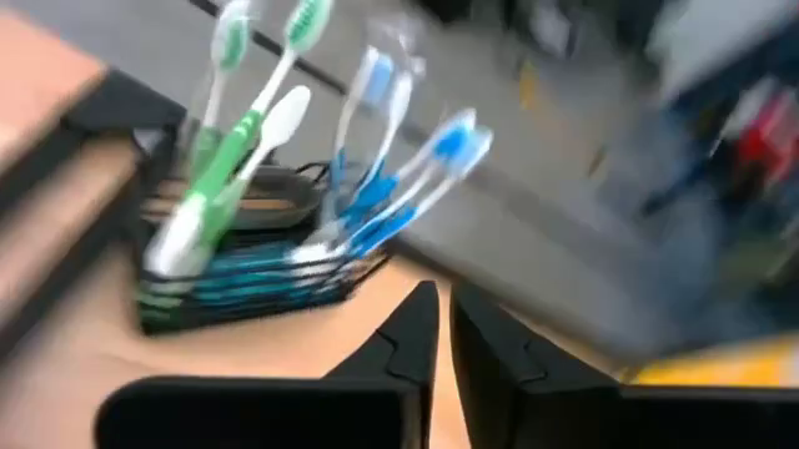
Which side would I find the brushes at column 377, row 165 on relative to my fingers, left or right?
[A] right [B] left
B
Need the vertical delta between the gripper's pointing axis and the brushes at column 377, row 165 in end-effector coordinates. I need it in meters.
0.002 meters up
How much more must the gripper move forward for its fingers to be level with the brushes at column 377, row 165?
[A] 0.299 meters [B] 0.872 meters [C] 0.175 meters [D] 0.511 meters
C
